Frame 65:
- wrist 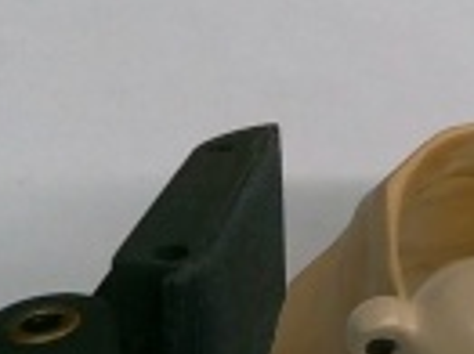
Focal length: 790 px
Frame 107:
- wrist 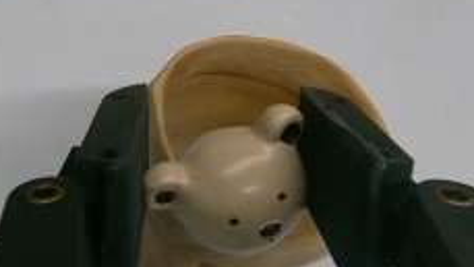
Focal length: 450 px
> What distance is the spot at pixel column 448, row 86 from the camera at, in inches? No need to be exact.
12
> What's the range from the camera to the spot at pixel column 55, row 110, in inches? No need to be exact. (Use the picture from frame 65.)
9
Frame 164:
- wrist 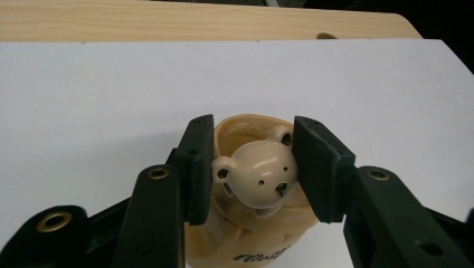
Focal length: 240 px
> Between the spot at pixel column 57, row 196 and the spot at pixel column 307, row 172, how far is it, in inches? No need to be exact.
7
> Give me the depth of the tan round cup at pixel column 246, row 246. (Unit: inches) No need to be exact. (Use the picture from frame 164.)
5
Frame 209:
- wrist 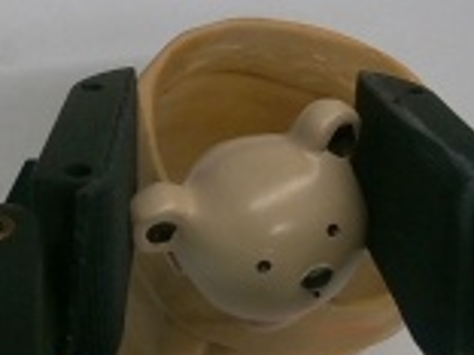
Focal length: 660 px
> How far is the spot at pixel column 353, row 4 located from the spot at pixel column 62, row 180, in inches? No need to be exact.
8
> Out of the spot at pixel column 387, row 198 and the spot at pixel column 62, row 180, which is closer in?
spot at pixel column 62, row 180
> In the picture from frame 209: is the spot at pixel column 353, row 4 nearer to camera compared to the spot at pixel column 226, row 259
No
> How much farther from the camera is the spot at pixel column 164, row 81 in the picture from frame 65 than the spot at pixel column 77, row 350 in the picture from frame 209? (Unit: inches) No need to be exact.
6
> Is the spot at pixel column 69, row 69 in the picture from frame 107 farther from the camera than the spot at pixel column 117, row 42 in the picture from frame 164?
No
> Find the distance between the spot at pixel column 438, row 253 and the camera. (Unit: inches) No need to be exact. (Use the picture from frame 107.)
3
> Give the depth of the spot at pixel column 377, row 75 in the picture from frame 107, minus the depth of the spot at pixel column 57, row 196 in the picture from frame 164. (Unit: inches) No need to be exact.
4
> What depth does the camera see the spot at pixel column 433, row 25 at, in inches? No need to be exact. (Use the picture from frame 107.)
13
